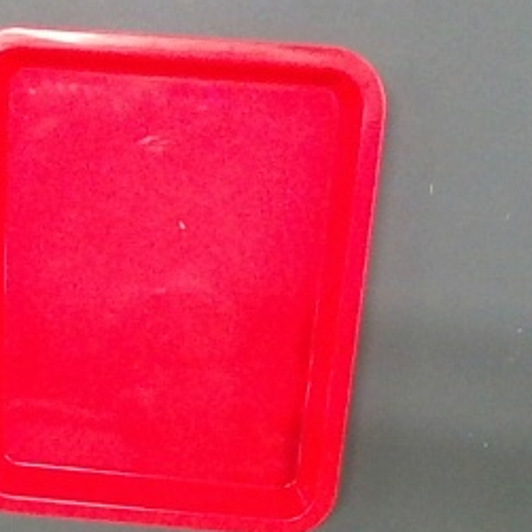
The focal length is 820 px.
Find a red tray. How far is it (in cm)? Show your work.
Location: (168, 206)
Edges: (143, 523), (178, 38)
Apparent size = √((178 - 143)² + (523 - 38)²) = 486 px
Physical size ≈ 33.1 cm
Depth = focal length × physical size / apparent size = 820 × 33.1 / 486 = 55.8 cm
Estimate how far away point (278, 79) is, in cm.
52.5
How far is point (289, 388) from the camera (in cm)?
58.1
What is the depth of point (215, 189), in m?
0.551
